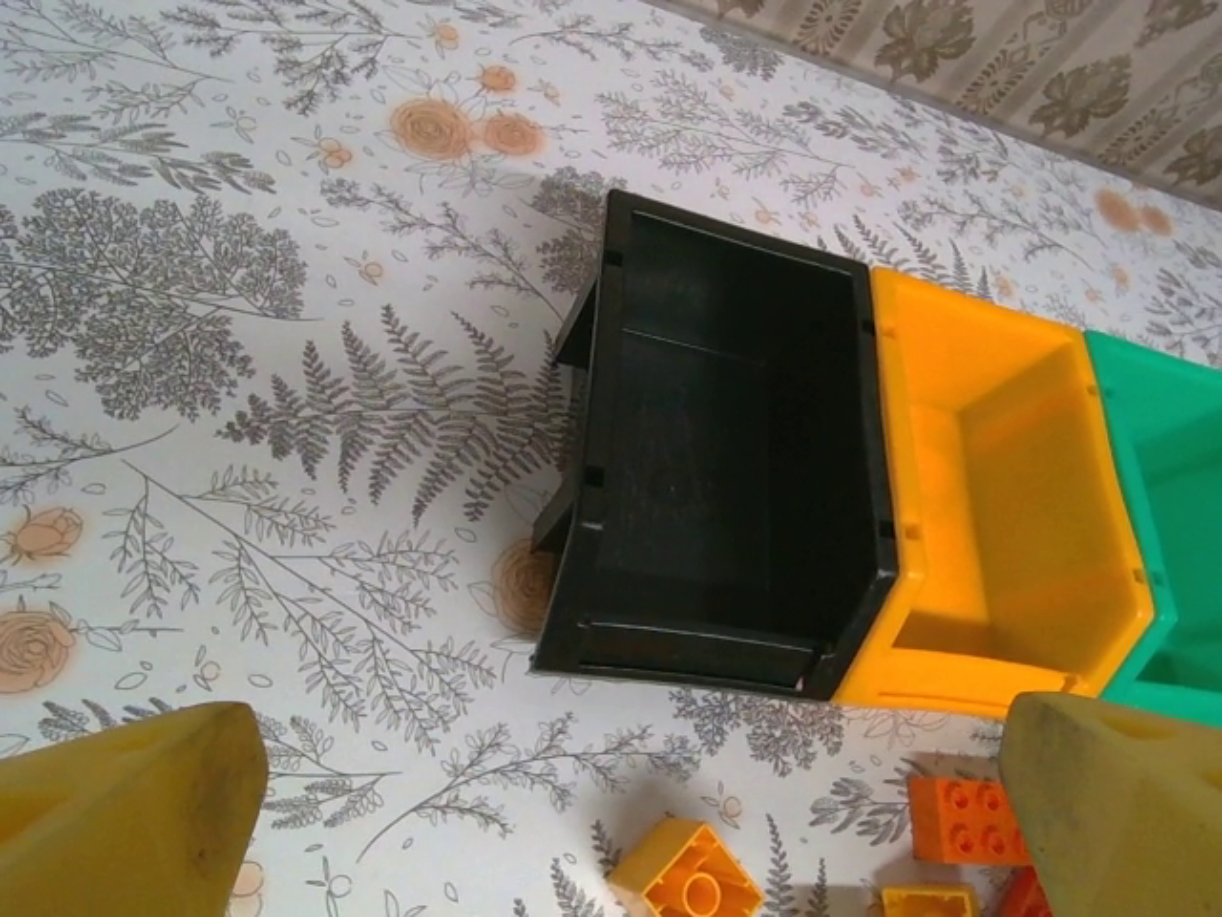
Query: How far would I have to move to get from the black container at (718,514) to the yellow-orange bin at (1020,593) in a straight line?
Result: 15.0 cm
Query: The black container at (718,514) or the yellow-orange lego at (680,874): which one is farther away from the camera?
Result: The black container
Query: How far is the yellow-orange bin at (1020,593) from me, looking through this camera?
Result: 35.0 cm
